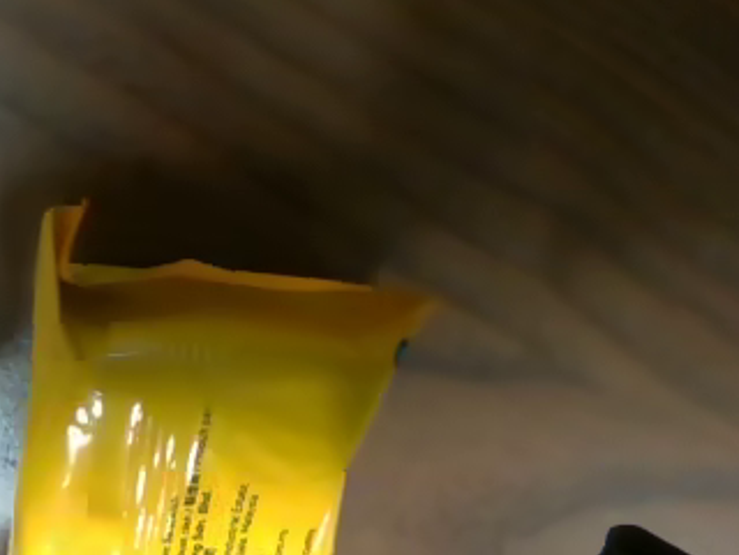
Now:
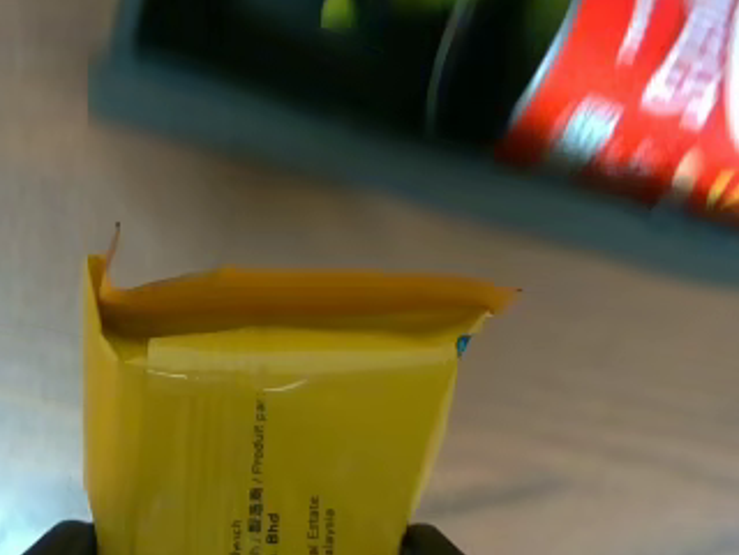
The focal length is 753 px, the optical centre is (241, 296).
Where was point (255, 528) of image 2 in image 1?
moved
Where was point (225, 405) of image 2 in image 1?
moved
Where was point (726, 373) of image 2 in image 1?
out of view
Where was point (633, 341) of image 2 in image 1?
out of view
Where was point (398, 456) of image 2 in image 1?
moved
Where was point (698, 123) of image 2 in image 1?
out of view
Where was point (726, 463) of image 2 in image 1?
out of view
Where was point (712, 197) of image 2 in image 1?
out of view
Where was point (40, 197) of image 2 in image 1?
out of view
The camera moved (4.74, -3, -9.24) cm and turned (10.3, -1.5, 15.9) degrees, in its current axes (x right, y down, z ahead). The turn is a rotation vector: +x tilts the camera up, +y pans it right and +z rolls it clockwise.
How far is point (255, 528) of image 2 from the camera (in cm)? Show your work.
Match in image 1: it moved, so can't triangulate
Estimated depth ~ 8.2 cm
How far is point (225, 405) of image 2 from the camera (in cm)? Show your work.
Match in image 1: it moved, so can't triangulate
Estimated depth ~ 8.1 cm
